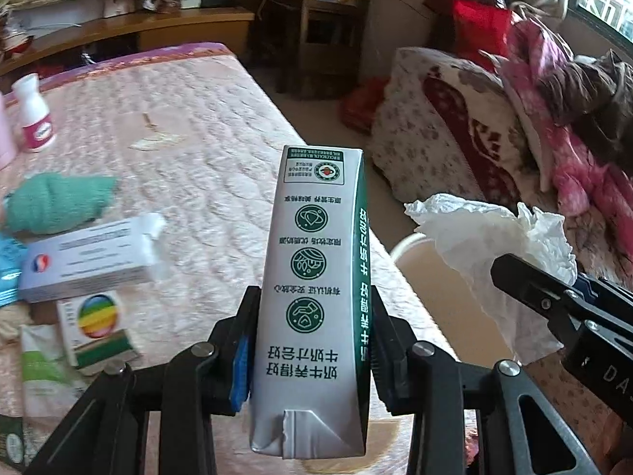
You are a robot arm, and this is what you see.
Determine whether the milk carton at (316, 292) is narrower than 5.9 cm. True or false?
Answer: True.
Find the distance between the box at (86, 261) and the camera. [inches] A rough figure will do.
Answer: 6 in.
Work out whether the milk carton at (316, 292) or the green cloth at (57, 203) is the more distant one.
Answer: The green cloth.
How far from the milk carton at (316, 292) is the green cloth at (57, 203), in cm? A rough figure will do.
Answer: 26 cm.
